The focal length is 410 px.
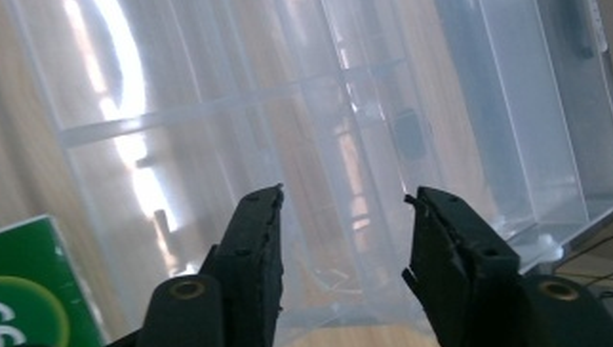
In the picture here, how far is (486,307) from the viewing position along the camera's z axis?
0.237 feet

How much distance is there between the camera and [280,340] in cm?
31.2

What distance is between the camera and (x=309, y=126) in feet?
1.126

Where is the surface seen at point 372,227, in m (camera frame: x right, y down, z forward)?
(0.058, 0.048, 0.363)

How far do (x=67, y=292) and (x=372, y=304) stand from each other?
24.6 cm

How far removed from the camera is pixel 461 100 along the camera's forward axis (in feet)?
1.409

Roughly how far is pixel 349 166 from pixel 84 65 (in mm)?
210

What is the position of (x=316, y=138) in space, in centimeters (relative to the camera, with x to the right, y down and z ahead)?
(0.9, -2.9, 34.6)

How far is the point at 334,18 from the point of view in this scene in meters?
0.367

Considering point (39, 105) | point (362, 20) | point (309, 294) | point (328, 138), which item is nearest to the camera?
point (39, 105)

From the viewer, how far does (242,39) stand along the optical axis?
324mm

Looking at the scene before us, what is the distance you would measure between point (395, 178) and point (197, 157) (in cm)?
18.1

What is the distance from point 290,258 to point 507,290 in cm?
26.0

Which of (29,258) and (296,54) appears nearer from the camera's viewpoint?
(29,258)

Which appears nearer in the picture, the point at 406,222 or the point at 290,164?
the point at 290,164

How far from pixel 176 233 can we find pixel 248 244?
8.72 inches

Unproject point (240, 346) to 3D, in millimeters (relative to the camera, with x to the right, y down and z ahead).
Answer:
(-12, 32, 75)

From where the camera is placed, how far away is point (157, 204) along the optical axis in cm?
28.0

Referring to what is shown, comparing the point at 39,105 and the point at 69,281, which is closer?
the point at 69,281

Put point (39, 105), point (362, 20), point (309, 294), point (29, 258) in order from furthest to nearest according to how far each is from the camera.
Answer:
point (362, 20) > point (309, 294) > point (39, 105) > point (29, 258)

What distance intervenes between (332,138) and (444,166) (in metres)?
0.132

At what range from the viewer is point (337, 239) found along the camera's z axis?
1.133ft

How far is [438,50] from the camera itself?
0.422m
